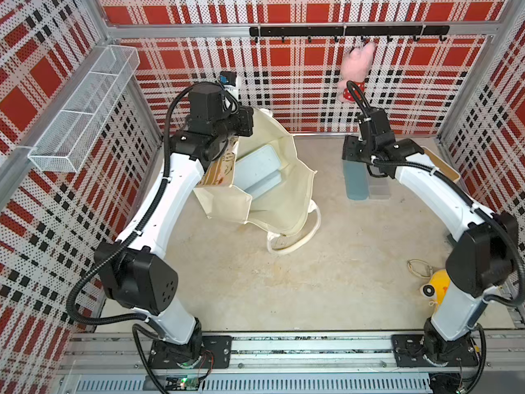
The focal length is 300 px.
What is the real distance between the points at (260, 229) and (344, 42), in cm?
64.9
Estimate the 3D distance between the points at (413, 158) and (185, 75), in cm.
82.4
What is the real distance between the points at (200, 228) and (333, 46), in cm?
73.5
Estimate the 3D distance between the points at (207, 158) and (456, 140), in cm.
104.0
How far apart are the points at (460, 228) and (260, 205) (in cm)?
59.4
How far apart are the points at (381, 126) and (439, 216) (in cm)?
22.7
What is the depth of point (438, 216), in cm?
53.9
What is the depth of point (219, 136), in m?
0.603
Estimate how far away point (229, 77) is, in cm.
66.7
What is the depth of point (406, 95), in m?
1.144
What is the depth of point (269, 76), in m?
1.080
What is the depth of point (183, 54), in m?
0.995
